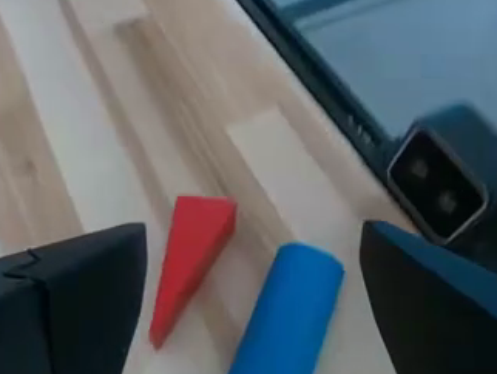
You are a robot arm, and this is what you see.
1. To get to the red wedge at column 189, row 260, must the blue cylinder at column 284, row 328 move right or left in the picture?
left
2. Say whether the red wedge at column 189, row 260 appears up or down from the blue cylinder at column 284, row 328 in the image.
up
